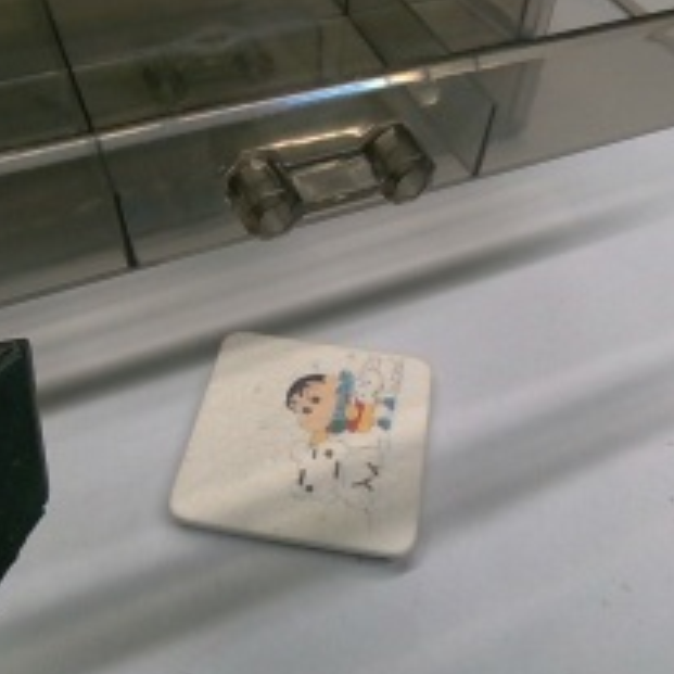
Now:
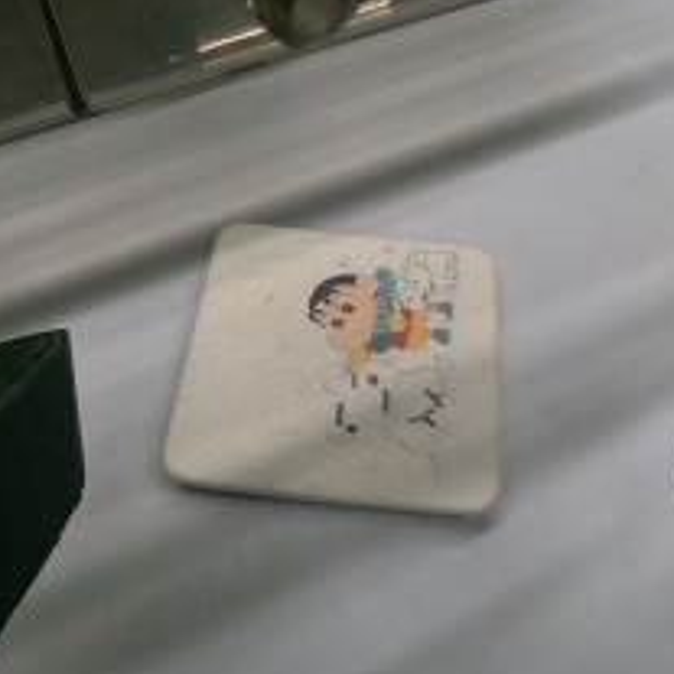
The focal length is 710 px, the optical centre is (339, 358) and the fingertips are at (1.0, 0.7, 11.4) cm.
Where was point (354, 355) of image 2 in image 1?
[316, 434]
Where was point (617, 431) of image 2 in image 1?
[512, 502]
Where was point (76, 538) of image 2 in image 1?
[97, 558]
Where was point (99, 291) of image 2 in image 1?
[131, 377]
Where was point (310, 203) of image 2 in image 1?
[297, 318]
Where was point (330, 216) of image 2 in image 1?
[310, 329]
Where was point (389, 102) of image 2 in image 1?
[365, 242]
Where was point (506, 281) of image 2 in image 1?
[439, 384]
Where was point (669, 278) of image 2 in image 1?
[570, 386]
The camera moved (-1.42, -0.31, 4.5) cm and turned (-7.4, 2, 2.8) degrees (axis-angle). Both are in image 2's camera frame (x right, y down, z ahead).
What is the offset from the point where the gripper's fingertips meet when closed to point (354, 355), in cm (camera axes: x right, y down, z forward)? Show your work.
Same point in image 1: (316, 434)
Lens distortion: small
Corrected for the turn = (316, 434) rotated by (7.4, -2, -2.8) degrees = (293, 344)
Parallax in x = 293 − 354 = -61 px
Pixels from centre = 293 − 339 = -46 px
Depth = (focal length × move right − pixels from centre × move ahead) ÷ parallax = (710 × (-1.42) − (-46) × 4.5) ÷ (-61) = (-1008.2 − (-207)) ÷ (-61) = -801.2 ÷ (-61) = 13.1 cm
Right of the camera = (x − centre x) × depth ÷ focal length = (354 − 339) × 13.1 ÷ 710 = 0.3 cm
Down from the camera = (y − centre y) × depth ÷ focal length = (355 − 358) × 13.1 ÷ 710 = -0.1 cm
From the fingertips = (right, down, depth) − fingertips = (0.3, -0.1, 13.1) − (1.0, 0.7, 11.4) = (-0.7, -0.8, 1.7) cm
If I closed now, would that point be between the fingertips? no
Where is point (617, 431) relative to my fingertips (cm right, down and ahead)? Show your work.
Same point in image 1: (512, 502)
Lens distortion: small
Corrected for the turn = (512, 502) rotated by (7.4, -2, -2.8) degrees = (488, 400)
Parallax in x = 488 − 617 = -129 px
Pixels from centre = 488 − 339 = 149 px
Depth = (focal length × move right − pixels from centre × move ahead) ÷ parallax = (710 × (-1.42) − 149 × 4.5) ÷ (-129) = (-1008.2 − 670.5) ÷ (-129) = -1678.7 ÷ (-129) = 13.0 cm
Right of the camera = (x − centre x) × depth ÷ focal length = (617 − 339) × 13.0 ÷ 710 = 5.1 cm
Down from the camera = (y − centre y) × depth ÷ focal length = (431 − 358) × 13.0 ÷ 710 = 1.3 cm
From the fingertips = (right, down, depth) − fingertips = (5.1, 1.3, 13.0) − (1.0, 0.7, 11.4) = (4.1, 0.6, 1.6) cm
If I closed now, would that point be between the fingertips? maybe
